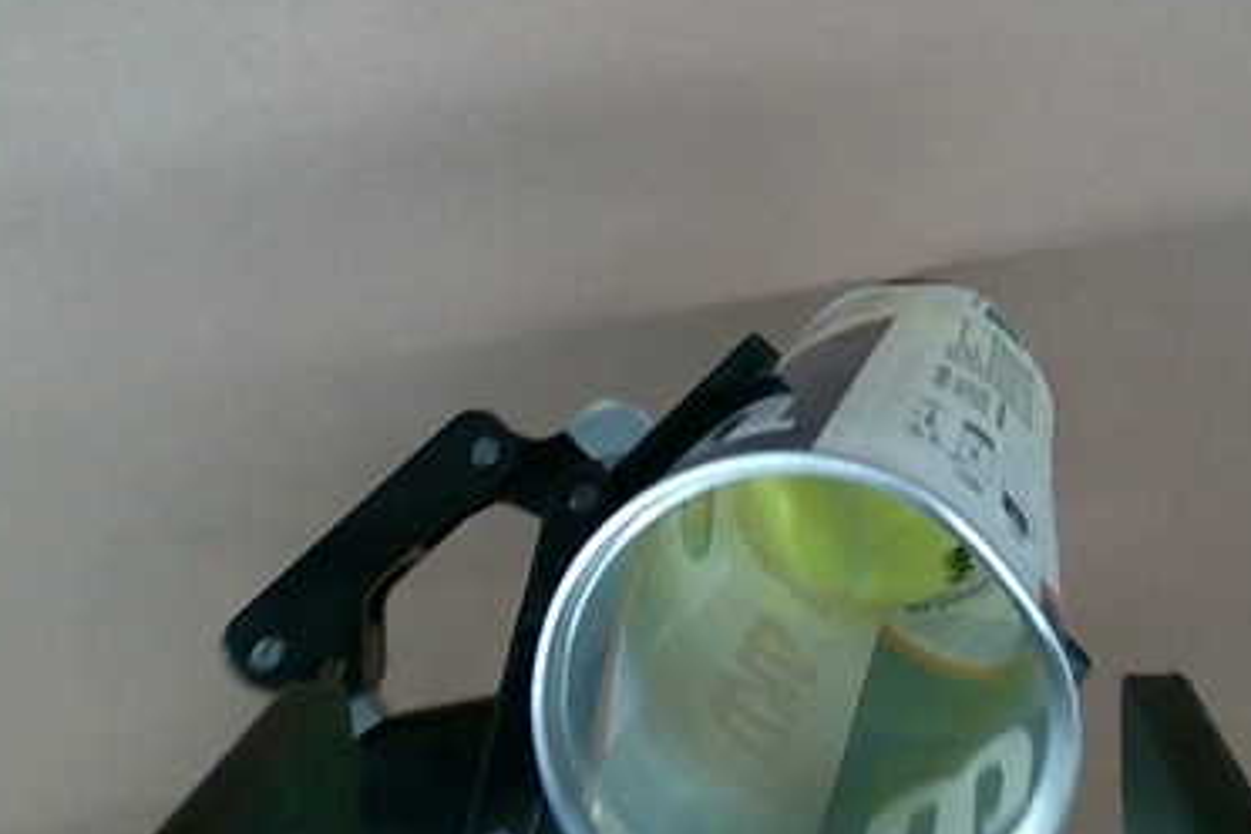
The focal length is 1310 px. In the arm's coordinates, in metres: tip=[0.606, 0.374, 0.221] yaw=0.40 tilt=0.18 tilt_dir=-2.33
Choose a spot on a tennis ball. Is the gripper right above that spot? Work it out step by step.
Tennis ball: at (865, 543)
Going straight down, the gripper lands at: (905, 295)
Error right in the image ≈ 0.004 m
Error up in the image ≈ -0.018 m
Image right, in the arm's axes = (cos(yaw), sin(yaw)) = (cos(0.40), sin(0.40)) = (0.921, 0.389)
Image up, in the arm's axes = (-sin(yaw), cos(yaw)) = (-0.389, 0.921)
Move = error right · image right + error up · image up = 0.004 · (0.921, 0.389) + (-0.018) · (-0.389, 0.921) = (0.011, -0.015) m
New position = tip + move = (0.606, 0.374) + (0.011, -0.015) = (0.617, 0.359) m
Length of the move = √(0.011² + (-0.015)²) = 0.019 m
Lined up (within 0.02 m)? 0.019 < 0.02, so yes
